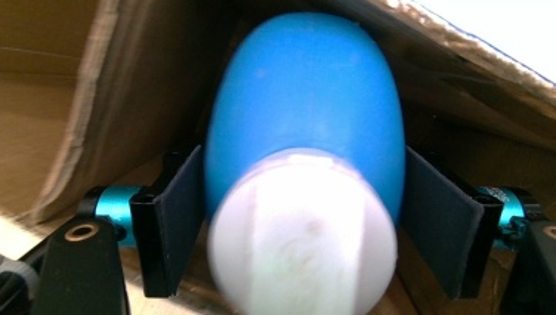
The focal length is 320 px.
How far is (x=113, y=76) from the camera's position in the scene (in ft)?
0.28

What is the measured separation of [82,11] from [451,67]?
0.736 feet

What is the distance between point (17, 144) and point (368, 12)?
0.431 ft

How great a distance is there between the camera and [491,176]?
0.16m

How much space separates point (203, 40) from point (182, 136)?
72mm

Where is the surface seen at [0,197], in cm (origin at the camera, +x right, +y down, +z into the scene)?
(-8.0, 1.2, 9.0)

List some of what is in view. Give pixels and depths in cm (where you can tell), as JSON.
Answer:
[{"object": "brown inner wall", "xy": [25, 93], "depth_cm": 16.2}, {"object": "blue bottle", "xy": [306, 108]}]

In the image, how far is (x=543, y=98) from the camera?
0.255 ft

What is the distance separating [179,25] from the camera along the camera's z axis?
0.12m

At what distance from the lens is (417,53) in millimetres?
84

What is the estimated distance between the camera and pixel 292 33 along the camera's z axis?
84 mm

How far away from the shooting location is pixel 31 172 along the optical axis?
4.20 inches

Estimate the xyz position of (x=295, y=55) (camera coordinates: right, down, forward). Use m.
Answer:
(0.004, -0.025, 0.080)

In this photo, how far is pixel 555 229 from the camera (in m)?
0.07

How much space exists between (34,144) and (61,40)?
0.11 metres

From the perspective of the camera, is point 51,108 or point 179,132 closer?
point 51,108

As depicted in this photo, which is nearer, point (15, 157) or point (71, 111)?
point (15, 157)
